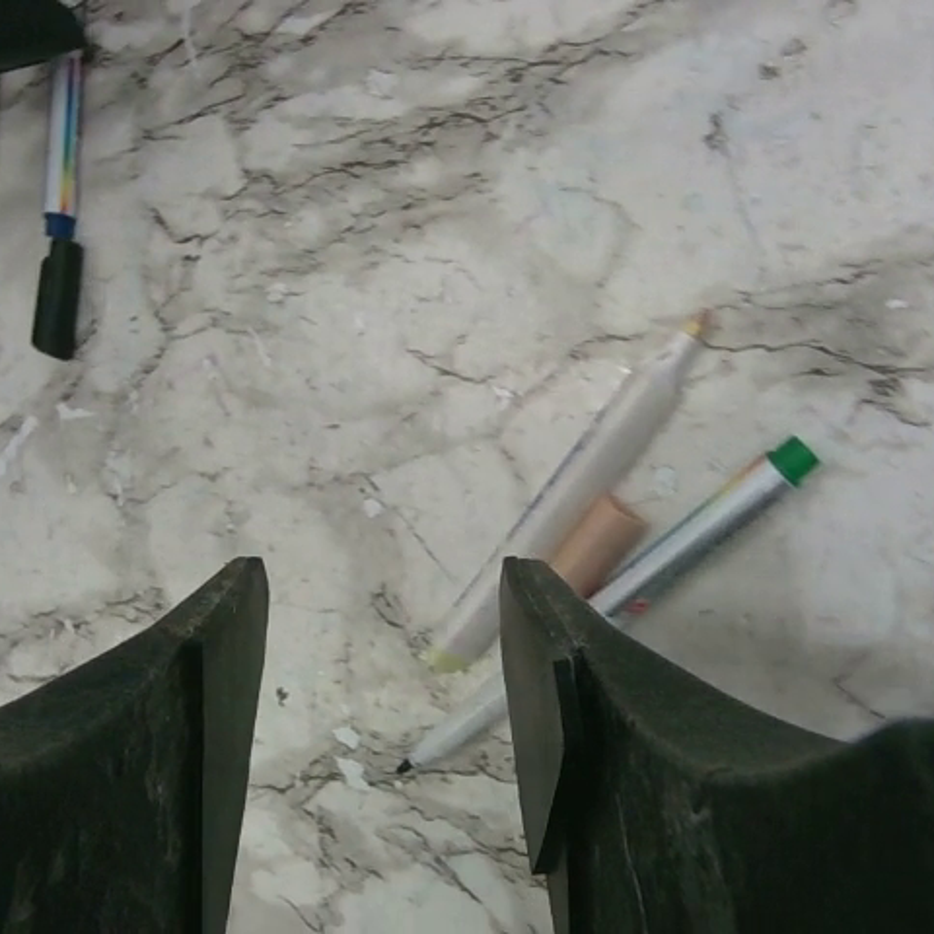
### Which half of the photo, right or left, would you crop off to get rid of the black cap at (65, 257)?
left

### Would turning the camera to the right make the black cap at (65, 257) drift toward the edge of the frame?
yes

